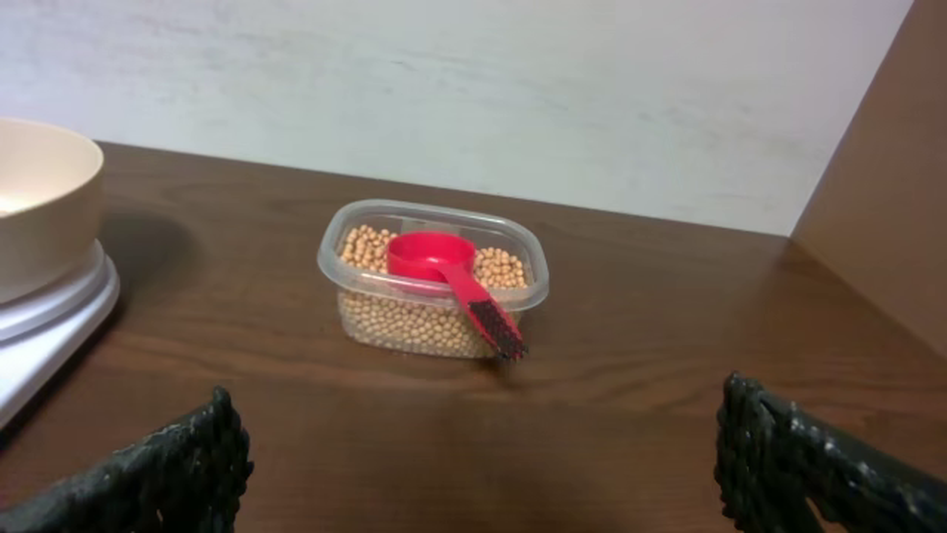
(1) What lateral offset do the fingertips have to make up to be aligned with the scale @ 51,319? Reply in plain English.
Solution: 9.6 in left.
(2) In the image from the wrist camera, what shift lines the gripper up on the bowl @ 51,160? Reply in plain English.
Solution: Slide 11.3 in left and 0.0 in up.
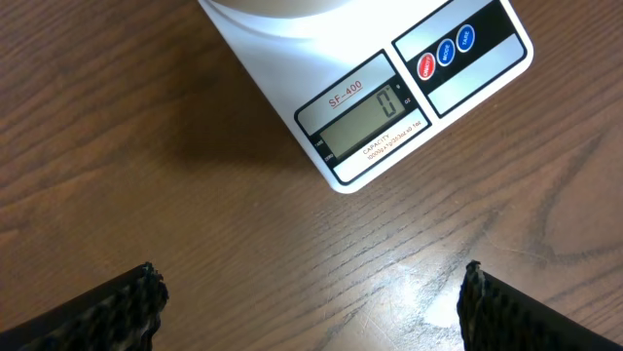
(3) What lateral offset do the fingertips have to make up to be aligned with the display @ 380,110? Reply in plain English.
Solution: 1.6 in right.
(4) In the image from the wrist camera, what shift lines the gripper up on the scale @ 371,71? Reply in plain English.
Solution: Slide 1.4 in right and 1.8 in up.
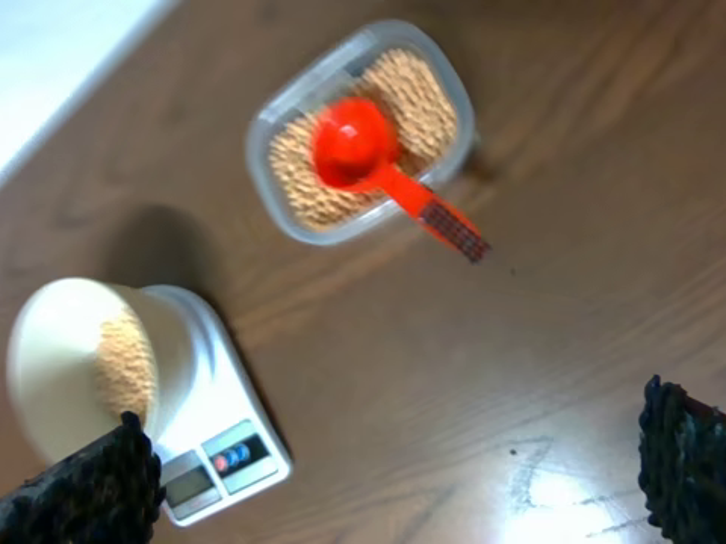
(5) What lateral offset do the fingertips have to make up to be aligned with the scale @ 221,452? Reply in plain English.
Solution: 5.8 in left.
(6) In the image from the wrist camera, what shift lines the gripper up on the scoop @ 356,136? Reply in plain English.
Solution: Slide 0.7 in left and 0.5 in up.
